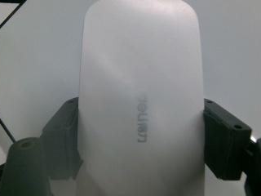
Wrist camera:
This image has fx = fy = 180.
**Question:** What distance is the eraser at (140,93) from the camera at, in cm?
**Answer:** 8.3 cm

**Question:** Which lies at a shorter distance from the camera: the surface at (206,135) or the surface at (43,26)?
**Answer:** the surface at (206,135)

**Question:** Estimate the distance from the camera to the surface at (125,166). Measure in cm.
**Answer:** 8.1 cm

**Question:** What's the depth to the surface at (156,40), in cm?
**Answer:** 8.8 cm

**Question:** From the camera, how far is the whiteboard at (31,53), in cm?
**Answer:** 17.5 cm

